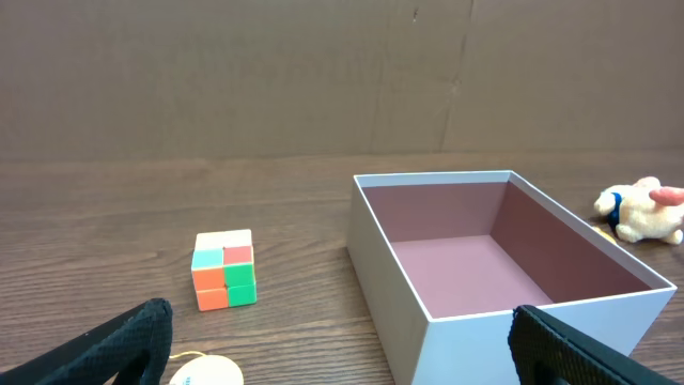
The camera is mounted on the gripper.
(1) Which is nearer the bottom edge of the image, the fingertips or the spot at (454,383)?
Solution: The spot at (454,383) is closer to the bottom edge than the fingertips.
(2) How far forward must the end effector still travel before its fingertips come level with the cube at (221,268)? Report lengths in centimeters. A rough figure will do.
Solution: 16 cm ahead.
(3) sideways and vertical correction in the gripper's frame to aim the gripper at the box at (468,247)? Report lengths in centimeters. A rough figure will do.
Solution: The alignment correction needed for the box at (468,247) in the end effector's frame is 15 cm to the right and 17 cm down.
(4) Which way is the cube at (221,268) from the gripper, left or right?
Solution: I'd say left.
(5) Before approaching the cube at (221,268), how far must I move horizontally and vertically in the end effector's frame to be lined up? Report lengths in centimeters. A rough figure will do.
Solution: You'd move 10 cm to the left and 11 cm down.
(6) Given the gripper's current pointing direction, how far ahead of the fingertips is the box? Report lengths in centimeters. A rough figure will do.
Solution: That'd be 27 cm.
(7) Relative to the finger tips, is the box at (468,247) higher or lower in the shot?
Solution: The box at (468,247) is higher in the shot.
